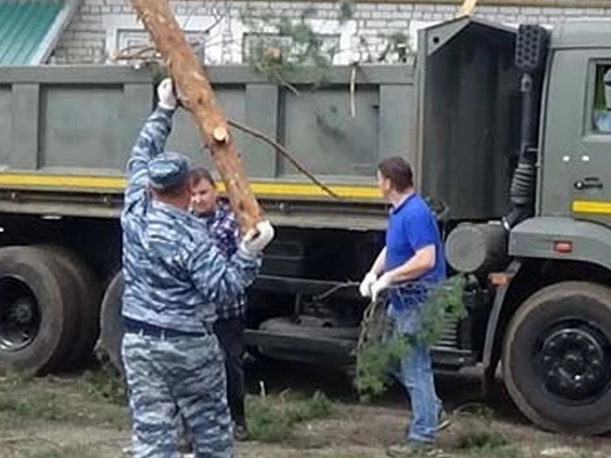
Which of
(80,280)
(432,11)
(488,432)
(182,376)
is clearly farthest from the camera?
(432,11)

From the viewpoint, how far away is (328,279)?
11.1 metres

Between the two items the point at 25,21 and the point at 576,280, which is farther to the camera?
the point at 25,21

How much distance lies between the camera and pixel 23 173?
11.8 m

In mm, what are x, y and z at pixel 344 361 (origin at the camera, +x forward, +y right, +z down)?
(10956, 256, 874)

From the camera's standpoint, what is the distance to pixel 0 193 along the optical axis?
11.9 metres

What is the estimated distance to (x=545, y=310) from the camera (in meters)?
10.2

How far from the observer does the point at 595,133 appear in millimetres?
10112

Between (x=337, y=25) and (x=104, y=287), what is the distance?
337 centimetres

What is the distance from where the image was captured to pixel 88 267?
1217 cm

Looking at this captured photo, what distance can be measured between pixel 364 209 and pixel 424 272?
145cm

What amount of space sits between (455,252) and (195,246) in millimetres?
3446

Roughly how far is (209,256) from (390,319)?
2.67 metres

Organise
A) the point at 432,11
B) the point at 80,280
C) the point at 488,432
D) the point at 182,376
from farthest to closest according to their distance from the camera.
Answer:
the point at 432,11, the point at 80,280, the point at 488,432, the point at 182,376

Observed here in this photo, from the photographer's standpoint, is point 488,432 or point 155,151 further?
point 488,432

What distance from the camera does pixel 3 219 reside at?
40.2 feet

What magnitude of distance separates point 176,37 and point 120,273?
3980mm

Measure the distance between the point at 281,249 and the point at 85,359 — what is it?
6.55ft

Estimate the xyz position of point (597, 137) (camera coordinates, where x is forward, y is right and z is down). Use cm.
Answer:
(1010, 178, -56)

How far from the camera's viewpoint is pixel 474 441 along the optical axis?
970cm

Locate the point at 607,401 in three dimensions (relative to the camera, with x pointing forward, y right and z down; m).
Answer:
(10.01, 1.81, 1.04)

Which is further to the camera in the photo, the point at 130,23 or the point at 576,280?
the point at 130,23

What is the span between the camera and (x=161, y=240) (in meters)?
7.12
